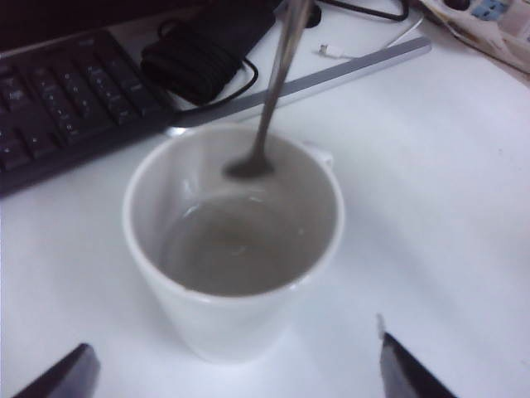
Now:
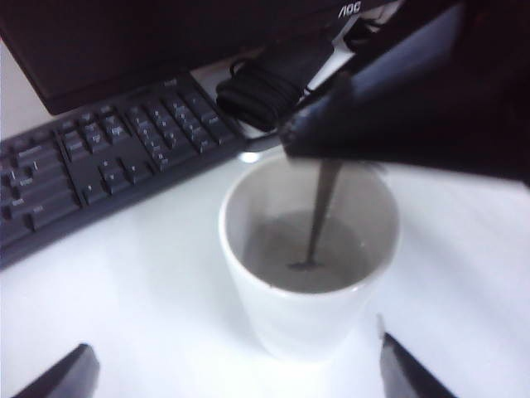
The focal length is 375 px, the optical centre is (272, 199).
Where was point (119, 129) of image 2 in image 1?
[19, 94]
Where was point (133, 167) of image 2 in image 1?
[35, 140]
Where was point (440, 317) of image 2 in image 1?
[379, 306]
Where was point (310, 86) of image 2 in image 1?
[248, 57]
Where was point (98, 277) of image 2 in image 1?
out of view
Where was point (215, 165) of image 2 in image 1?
[139, 140]
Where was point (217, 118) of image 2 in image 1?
[140, 86]
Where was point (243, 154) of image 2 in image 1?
[171, 129]
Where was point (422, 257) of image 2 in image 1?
[362, 243]
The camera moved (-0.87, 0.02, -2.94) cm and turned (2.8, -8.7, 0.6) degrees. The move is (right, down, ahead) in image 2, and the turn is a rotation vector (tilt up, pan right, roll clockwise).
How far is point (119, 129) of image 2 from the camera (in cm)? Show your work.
In image 1: (19, 94)
Lens distortion: small
Corrected for the turn = (19, 94) rotated by (-2.8, 8.7, -0.6) degrees = (96, 123)
Disparity in x = 96 - 119 = -23 px
Pixels from centre = 96 - 272 = -176 px
Depth = (focal length * move right - pixels from centre * move ahead) / disparity = (375 * (-0.87) - (-176) * (-2.94)) / (-23) = (-326.25 - 517.44) / (-23) = -843.69 / (-23) = 36.7 cm
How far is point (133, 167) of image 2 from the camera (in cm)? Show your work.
In image 1: (35, 140)
Lens distortion: small
Corrected for the turn = (35, 140) rotated by (-2.8, 8.7, -0.6) degrees = (109, 164)
Disparity in x = 109 - 133 = -24 px
Pixels from centre = 109 - 272 = -163 px
Depth = (focal length * move right - pixels from centre * move ahead) / disparity = (375 * (-0.87) - (-163) * (-2.94)) / (-24) = (-326.25 - 479.22) / (-24) = -805.47 / (-24) = 33.6 cm
